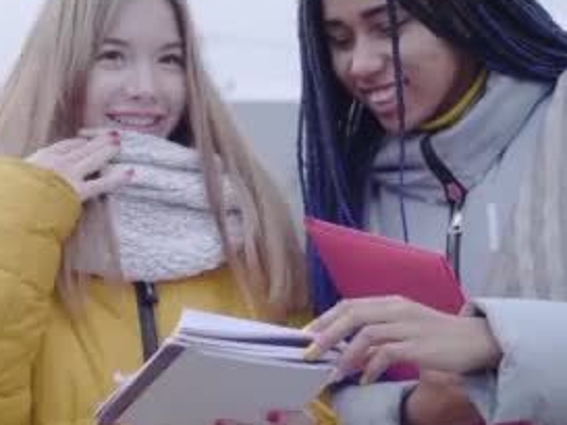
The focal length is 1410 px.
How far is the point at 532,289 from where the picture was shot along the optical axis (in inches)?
77.8

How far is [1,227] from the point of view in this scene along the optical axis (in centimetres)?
208

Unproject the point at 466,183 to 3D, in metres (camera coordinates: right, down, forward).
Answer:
(0.28, -0.04, 2.18)

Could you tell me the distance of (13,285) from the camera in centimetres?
205

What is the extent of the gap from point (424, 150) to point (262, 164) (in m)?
0.40

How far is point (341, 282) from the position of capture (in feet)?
6.97

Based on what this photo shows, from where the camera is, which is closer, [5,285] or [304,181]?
[5,285]

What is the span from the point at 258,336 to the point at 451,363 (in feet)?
0.81

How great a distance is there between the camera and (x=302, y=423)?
206 cm

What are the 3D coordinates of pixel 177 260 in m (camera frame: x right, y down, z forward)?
(-0.17, 0.08, 2.24)

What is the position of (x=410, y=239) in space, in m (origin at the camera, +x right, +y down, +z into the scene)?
(0.20, 0.04, 2.26)

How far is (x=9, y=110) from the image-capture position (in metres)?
2.34

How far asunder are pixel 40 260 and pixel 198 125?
0.44 metres

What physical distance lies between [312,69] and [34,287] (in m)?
0.61

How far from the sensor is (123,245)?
2227 millimetres

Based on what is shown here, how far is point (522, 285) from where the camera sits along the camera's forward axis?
78.5 inches

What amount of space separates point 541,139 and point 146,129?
2.25ft

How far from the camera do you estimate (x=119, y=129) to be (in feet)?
7.59

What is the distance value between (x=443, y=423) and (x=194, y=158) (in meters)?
0.63
